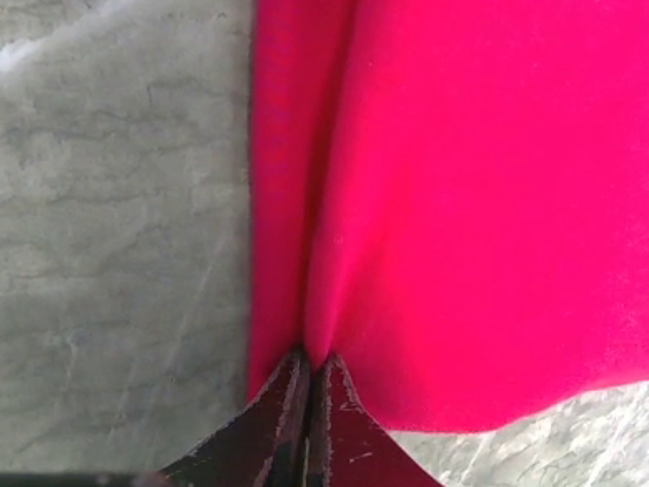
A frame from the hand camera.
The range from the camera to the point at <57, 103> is 11 cm.
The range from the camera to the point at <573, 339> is 19 cm.
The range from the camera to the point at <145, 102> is 12 cm.
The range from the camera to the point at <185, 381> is 14 cm.
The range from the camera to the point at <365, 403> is 16 cm.
